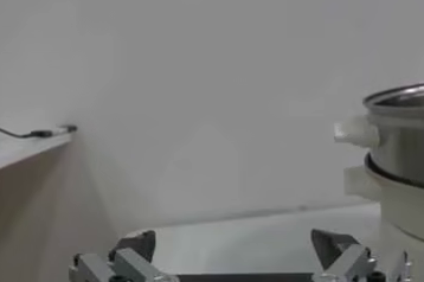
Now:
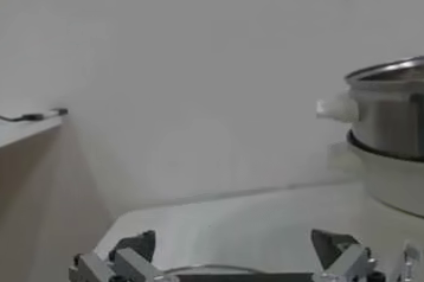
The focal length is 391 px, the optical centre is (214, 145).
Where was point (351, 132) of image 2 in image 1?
[369, 156]
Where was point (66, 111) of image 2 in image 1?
[76, 128]
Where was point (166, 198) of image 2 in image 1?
[174, 218]
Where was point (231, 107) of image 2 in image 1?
[242, 126]
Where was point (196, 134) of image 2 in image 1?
[206, 153]
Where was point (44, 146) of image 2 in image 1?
[51, 163]
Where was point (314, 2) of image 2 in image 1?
[328, 24]
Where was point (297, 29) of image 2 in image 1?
[311, 49]
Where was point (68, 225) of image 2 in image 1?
[73, 244]
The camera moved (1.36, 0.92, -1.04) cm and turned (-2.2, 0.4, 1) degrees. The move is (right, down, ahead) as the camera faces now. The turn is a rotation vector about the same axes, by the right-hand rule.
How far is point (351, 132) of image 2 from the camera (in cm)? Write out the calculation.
Match in image 1: (369, 156)
Lens distortion: small
Without the rotation = (369, 156) rotated by (2.2, -0.4, -1) degrees = (366, 138)
Shift in x = 366 − 351 = 15 px
Pixels from centre = 366 − 214 = 152 px
Depth = (focal length × move right − pixels from centre × move ahead) ÷ shift = (391 × 1.36 − 152 × (-1.04)) ÷ 15 = (531.76 − (-158.08)) ÷ 15 = 689.84 ÷ 15 = 46.0 cm
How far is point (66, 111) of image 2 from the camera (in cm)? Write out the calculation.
Match in image 1: (76, 128)
Lens distortion: small
Without the rotation = (76, 128) rotated by (2.2, -0.4, -1) degrees = (72, 115)
Shift in x = 72 − 66 = 6 px, too small to triangulate
Depth ≈ 76.3 cm
